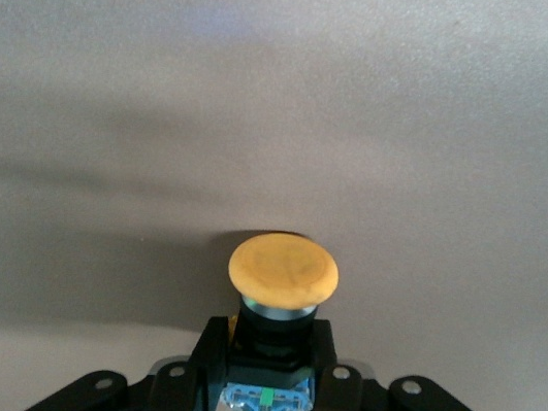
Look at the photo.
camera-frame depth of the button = 14.0 centimeters
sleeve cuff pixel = can't see any sleeve cuff
